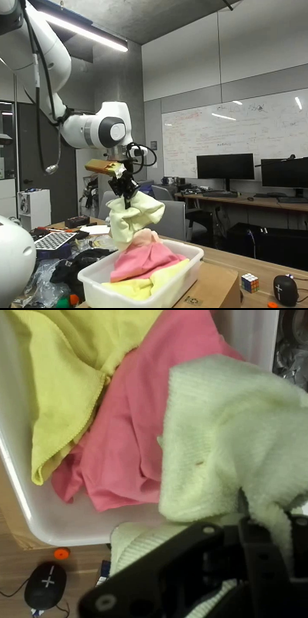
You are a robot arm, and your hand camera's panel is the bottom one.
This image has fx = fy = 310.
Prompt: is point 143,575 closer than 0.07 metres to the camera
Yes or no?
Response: no

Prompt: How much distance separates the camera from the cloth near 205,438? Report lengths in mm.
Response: I'd say 159 millimetres.

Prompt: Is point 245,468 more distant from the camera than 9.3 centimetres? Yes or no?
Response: yes

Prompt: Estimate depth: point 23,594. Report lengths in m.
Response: The depth is 1.008 metres.

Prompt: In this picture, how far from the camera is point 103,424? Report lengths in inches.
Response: The camera is 13.4 inches from point 103,424.

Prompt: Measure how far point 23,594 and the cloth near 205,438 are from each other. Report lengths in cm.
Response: Just about 102.6 centimetres.

